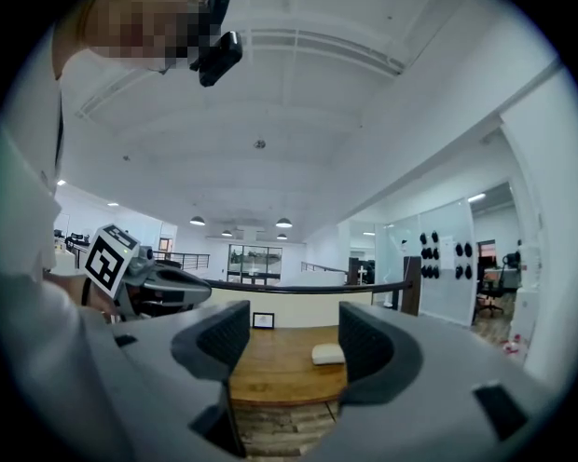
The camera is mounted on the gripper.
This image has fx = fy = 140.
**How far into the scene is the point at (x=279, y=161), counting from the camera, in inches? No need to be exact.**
133 in

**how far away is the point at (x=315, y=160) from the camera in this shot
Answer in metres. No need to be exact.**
3.28 m

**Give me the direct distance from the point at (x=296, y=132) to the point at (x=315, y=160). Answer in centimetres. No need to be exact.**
96 cm

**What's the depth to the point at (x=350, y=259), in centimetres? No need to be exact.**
264 cm

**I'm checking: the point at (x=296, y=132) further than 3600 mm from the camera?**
No

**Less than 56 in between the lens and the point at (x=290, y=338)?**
Yes

